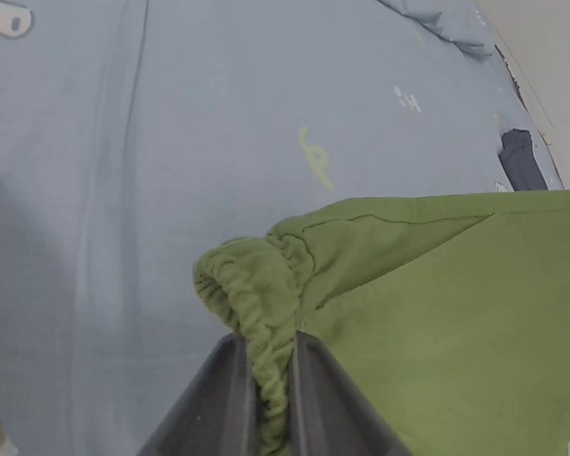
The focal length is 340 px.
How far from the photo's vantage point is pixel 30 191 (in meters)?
0.134

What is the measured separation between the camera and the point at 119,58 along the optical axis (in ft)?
0.586

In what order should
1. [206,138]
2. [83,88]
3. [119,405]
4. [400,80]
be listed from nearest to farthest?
1. [119,405]
2. [83,88]
3. [206,138]
4. [400,80]

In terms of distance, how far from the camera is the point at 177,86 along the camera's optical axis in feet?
0.651

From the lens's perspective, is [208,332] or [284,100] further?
[284,100]

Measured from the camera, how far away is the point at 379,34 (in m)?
0.410

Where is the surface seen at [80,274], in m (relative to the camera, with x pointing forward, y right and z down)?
(0.140, -0.089, 0.023)

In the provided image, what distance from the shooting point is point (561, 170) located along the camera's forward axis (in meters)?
0.811

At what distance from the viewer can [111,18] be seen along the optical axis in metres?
0.182

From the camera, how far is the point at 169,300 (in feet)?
0.527

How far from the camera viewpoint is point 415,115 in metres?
0.377

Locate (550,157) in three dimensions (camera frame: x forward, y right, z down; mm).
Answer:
(801, 734, -162)

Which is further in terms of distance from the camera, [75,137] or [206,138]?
[206,138]

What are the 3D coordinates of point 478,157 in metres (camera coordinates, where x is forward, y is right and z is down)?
(0.457, 0.283, -0.093)

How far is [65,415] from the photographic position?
0.119m

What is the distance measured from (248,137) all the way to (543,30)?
1141 millimetres

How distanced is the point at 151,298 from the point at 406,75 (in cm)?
40.6

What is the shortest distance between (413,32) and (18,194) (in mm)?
596

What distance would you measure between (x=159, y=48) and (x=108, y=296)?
6.23 inches

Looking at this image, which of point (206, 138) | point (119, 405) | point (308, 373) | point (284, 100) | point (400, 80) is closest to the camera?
point (308, 373)

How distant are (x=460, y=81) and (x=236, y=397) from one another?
2.138ft

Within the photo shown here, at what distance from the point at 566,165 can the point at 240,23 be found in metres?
0.992

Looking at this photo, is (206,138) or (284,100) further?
(284,100)
